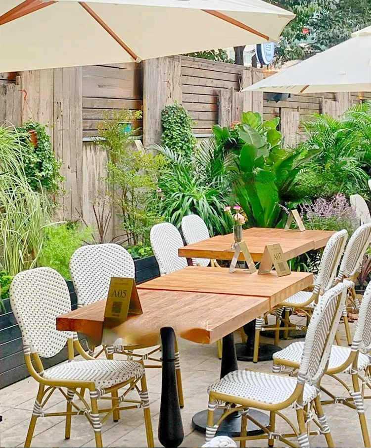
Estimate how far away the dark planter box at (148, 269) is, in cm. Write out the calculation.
Edge pixels: (135, 273), (158, 266)
Actual span ~ 23.7 cm
Span in the image = sqrt((158 - 135)**2 + (273 - 266)**2) = 24 px
Focal length ~ 730 px
Depth = focal length * actual span / span in the image = 730 * 23.7 / 24 = 720.9 cm
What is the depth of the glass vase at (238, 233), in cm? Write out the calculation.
Edge pixels: (237, 224), (237, 242)
Actual span ~ 12.7 cm
Span in the image = 242 - 224 = 18 px
Depth = focal length * actual span / span in the image = 730 * 12.7 / 18 = 515.1 cm
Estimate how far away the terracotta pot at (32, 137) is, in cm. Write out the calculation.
Edge pixels: (32, 130), (35, 147)
Actual span ~ 16.1 cm
Span in the image = sqrt((35 - 32)**2 + (147 - 130)**2) = 17 px
Depth = focal length * actual span / span in the image = 730 * 16.1 / 17 = 691.4 cm
